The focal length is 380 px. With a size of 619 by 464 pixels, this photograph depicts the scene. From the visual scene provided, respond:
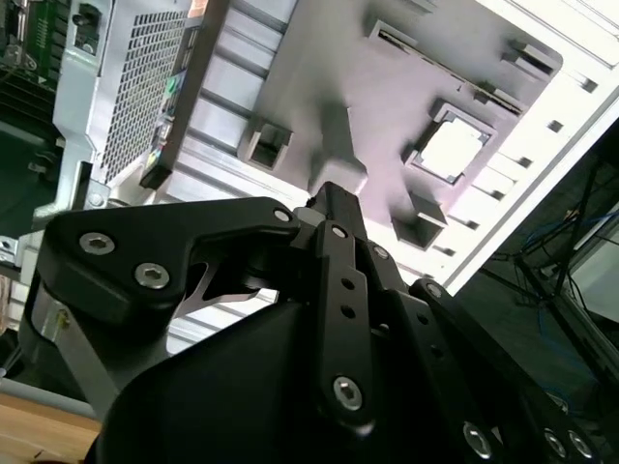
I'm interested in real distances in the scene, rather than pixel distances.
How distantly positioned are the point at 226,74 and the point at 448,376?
32.2 cm

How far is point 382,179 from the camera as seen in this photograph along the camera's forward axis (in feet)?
1.232

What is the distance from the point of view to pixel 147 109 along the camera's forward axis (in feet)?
0.876

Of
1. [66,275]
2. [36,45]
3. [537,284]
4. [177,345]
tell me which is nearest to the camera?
[66,275]

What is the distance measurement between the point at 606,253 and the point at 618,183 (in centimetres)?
23.5

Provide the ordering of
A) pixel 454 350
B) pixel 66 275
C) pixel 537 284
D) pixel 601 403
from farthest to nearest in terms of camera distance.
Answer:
pixel 601 403 > pixel 537 284 > pixel 454 350 > pixel 66 275

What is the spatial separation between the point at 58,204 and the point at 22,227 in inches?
1.30

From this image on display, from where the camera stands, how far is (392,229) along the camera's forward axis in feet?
1.352

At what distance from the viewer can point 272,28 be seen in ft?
1.033

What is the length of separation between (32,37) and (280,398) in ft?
1.220

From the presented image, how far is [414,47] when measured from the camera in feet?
0.994

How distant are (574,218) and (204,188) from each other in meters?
1.225

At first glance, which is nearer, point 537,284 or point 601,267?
point 537,284

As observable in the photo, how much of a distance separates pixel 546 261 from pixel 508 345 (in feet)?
1.654

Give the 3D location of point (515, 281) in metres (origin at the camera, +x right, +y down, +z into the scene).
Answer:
(0.750, 0.191, 1.373)

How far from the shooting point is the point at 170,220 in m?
0.091

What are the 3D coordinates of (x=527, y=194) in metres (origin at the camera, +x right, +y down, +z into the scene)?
(0.222, -0.035, 0.385)

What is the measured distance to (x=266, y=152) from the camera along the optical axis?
34.5cm

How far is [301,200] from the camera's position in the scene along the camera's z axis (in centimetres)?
39.9

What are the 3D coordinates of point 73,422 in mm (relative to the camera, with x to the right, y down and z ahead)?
(-519, 428, 835)

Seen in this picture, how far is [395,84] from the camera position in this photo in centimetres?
32.9

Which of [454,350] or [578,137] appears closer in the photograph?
[454,350]

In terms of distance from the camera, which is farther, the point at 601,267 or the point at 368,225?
the point at 601,267
